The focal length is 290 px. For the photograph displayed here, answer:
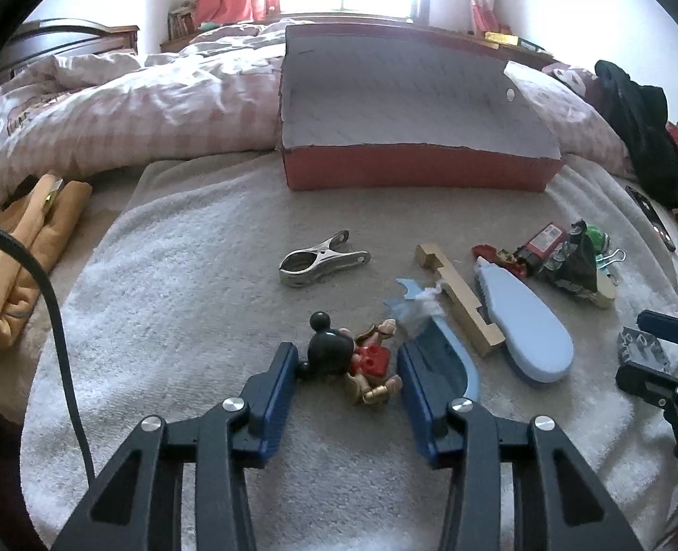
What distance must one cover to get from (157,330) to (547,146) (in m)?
0.383

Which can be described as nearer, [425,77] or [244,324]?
[244,324]

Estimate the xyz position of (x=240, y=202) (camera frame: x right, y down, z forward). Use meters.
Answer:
(-0.080, -0.059, 0.220)

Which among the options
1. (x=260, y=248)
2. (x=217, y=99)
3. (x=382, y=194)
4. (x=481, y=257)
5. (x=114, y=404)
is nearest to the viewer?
(x=114, y=404)

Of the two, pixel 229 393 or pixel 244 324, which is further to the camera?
pixel 244 324

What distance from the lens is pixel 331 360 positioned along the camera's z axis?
109 millimetres

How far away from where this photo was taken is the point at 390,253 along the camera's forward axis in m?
0.177

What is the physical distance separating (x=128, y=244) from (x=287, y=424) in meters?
0.192

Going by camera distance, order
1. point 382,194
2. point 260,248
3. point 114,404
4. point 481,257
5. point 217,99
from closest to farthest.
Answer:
1. point 114,404
2. point 481,257
3. point 260,248
4. point 382,194
5. point 217,99

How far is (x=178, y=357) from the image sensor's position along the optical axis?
12.5cm

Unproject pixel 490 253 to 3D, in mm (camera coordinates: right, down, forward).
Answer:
(96, -14, 164)

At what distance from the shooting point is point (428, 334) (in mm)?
123

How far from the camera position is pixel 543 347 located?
4.37 inches

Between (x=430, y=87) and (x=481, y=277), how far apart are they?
0.938 ft

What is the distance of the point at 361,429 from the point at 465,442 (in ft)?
0.174

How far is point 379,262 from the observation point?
171mm

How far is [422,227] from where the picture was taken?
19.5 cm

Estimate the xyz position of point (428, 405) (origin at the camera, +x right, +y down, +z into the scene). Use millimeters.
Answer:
(27, 39, 77)

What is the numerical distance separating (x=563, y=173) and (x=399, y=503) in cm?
40.0

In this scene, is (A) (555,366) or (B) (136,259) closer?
(A) (555,366)

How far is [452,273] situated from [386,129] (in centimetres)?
19.0

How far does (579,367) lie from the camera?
0.371ft

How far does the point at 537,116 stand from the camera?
0.768 ft
